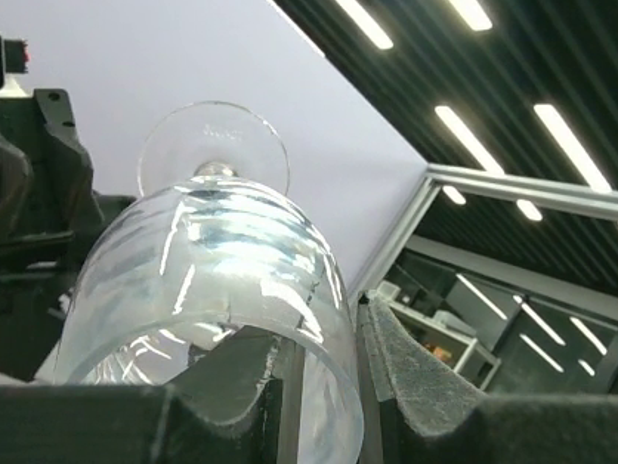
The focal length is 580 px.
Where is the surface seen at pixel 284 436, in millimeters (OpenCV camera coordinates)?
(-4, 30, 85)

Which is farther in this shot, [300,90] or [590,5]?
[590,5]

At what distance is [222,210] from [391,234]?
93.1 centimetres

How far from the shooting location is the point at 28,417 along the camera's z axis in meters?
0.034

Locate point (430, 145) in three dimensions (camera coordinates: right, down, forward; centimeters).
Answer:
(86.8, -61.4, 406.8)

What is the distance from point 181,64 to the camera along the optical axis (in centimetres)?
80.9

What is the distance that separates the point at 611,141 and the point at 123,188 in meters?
2.544

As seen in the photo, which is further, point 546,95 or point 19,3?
point 546,95

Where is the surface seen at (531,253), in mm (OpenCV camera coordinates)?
(1788, 173, 4563)

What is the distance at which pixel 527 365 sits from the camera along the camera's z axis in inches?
175.10

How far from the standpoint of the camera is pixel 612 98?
94.14 inches

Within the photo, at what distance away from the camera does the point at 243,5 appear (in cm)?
83.5

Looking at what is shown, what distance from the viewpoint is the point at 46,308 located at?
0.454 metres

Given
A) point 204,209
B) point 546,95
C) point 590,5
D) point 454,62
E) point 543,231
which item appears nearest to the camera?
point 204,209

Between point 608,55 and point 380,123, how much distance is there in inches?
65.10

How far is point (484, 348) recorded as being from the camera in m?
4.373

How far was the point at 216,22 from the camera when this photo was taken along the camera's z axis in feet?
2.691

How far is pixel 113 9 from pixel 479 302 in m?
4.527

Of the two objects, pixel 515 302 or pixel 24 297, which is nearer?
pixel 24 297

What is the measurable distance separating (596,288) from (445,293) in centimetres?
126.3

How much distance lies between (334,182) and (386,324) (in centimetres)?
86.7

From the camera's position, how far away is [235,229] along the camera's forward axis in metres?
0.127

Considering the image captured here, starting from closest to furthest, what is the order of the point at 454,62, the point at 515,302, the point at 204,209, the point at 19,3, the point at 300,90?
1. the point at 204,209
2. the point at 19,3
3. the point at 300,90
4. the point at 454,62
5. the point at 515,302
